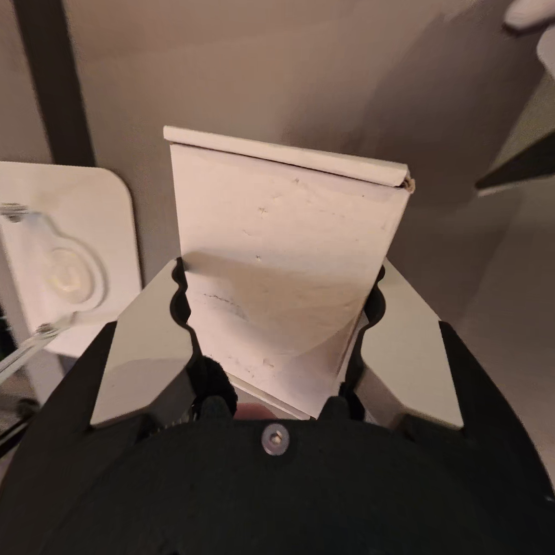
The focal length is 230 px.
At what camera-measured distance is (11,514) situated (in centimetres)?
4.3

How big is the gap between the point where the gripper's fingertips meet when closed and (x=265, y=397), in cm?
9.4

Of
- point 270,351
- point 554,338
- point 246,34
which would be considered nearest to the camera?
point 270,351

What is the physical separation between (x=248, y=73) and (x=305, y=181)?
0.499 ft

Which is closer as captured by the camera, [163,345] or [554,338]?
[163,345]

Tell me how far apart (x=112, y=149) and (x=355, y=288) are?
251mm

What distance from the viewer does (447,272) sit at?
7.81 inches

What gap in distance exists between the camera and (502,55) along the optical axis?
0.152 m

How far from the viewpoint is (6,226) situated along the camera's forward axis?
256 mm

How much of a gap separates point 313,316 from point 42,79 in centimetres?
31.1

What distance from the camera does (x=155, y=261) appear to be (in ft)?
0.800

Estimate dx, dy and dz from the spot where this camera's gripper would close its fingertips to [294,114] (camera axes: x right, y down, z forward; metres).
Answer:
(0.013, -0.112, 0.031)

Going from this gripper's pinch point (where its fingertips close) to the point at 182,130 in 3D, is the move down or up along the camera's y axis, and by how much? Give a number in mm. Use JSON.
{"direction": "up", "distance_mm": 47}

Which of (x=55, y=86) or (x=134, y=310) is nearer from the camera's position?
(x=134, y=310)

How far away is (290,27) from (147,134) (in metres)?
0.140

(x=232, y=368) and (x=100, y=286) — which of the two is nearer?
(x=232, y=368)

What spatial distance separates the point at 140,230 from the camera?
0.773 feet

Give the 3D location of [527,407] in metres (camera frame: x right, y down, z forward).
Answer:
(0.240, 0.125, 0.224)

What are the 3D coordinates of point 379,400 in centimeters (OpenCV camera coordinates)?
(2.8, 3.4, 6.4)

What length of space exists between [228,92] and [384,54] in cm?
11.6

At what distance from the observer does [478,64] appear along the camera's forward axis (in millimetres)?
155

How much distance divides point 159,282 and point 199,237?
1.23 inches

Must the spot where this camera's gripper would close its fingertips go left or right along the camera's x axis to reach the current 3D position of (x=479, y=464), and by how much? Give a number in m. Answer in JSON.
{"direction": "right", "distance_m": 0.042}

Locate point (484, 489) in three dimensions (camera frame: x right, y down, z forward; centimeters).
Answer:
(4.1, 4.1, 4.5)

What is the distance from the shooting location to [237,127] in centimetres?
19.2

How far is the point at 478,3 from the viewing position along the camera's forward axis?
0.146 m

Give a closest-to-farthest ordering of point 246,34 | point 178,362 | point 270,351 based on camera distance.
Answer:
point 178,362
point 270,351
point 246,34
